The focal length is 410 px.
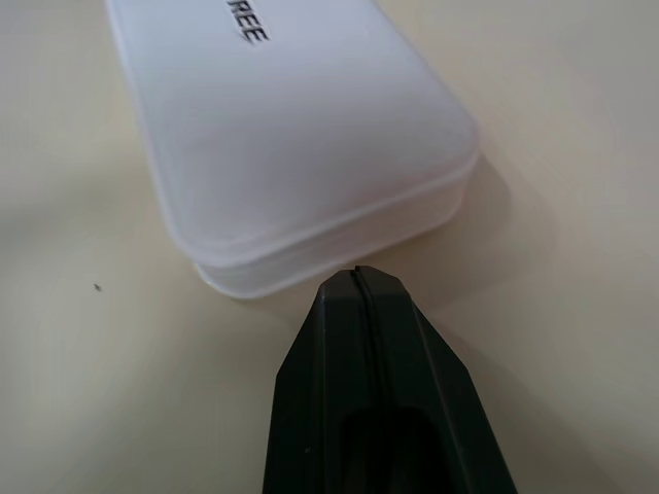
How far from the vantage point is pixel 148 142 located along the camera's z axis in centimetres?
9.9

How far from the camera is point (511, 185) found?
11.6cm

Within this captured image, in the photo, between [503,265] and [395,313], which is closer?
[395,313]

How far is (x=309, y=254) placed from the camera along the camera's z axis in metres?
0.093

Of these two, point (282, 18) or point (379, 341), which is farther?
point (282, 18)

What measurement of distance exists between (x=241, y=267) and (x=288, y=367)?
2.7cm

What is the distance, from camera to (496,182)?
11.7 cm

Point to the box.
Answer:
[279,134]

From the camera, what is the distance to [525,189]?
0.380 feet

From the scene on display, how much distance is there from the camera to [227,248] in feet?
0.275

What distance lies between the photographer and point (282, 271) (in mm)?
96

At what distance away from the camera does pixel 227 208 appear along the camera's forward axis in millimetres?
87

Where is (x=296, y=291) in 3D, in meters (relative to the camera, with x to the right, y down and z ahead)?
(-0.007, 0.011, 0.102)

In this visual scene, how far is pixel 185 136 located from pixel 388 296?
62 millimetres

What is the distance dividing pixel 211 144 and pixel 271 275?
3.4cm

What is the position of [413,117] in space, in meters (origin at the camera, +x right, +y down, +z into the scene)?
(0.022, -0.031, 0.098)
